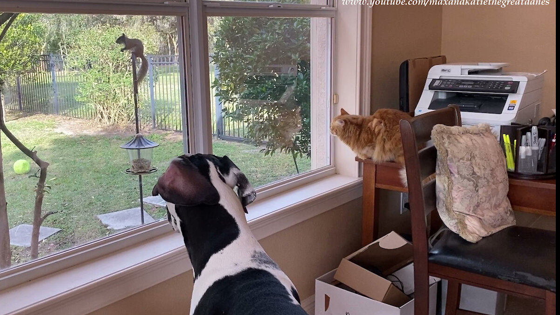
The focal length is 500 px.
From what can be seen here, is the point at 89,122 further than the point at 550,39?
No

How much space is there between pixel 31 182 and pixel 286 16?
1.22 m

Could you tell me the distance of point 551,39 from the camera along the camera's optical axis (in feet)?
9.21

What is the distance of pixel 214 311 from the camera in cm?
107

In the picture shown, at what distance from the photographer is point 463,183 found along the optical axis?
1733 millimetres

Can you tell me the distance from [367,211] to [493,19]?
154cm

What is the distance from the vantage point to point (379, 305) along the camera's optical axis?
5.98 ft

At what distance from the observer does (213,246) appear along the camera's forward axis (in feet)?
3.82

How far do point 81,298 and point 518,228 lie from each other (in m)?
1.51

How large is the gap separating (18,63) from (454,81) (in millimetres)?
1852

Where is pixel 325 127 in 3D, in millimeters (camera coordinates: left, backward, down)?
(-226, -2440, -149)

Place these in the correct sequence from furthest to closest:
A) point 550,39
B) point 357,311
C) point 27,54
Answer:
point 550,39
point 357,311
point 27,54

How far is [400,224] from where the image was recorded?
275cm

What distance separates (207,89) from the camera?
1.78 m

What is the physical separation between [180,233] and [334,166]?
138 centimetres

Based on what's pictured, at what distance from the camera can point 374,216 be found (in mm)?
2284

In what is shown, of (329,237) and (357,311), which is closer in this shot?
(357,311)

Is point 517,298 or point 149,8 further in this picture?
point 517,298

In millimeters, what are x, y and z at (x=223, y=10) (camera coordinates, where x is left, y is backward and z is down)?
(206, -1815, -536)

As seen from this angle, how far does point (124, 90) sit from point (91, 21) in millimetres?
224

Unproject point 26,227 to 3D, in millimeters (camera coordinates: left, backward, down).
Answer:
(699, -1359, 194)

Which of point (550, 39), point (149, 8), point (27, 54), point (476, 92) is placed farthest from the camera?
point (550, 39)

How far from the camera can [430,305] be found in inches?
81.7
